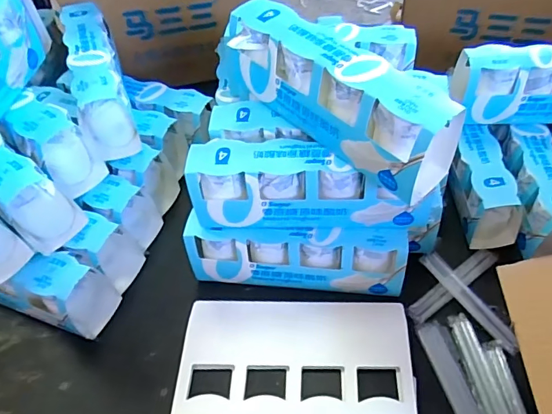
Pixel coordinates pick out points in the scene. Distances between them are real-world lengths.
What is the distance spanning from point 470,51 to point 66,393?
2.152 ft

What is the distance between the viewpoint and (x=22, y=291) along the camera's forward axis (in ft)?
1.786

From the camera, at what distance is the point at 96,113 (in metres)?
0.590

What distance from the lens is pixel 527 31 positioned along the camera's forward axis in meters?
0.678

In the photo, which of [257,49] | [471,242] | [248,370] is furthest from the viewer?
[471,242]

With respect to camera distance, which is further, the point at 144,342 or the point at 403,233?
the point at 144,342

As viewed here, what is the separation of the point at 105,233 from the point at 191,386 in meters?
0.210

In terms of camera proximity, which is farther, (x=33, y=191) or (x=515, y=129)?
(x=515, y=129)

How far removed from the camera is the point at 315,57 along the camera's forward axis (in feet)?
1.398

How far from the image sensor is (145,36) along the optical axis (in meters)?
0.791

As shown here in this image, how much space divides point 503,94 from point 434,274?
0.258m

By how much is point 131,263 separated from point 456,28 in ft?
2.058

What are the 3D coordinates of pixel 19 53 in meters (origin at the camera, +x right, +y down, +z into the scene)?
(-0.310, -0.187, 0.568)

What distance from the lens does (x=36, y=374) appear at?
56.2 centimetres

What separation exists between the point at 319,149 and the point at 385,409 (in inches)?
11.73

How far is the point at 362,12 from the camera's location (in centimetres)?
241.1

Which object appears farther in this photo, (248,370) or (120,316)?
(120,316)

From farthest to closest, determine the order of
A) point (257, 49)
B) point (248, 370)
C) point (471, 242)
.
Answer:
point (471, 242)
point (248, 370)
point (257, 49)

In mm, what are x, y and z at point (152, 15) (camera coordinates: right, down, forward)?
(-203, -319, 760)

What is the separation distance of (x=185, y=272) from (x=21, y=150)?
0.832 ft

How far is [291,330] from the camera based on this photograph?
0.549 m

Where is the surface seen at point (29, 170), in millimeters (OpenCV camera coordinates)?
(-263, -39, 505)

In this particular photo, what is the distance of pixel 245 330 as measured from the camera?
1.813ft
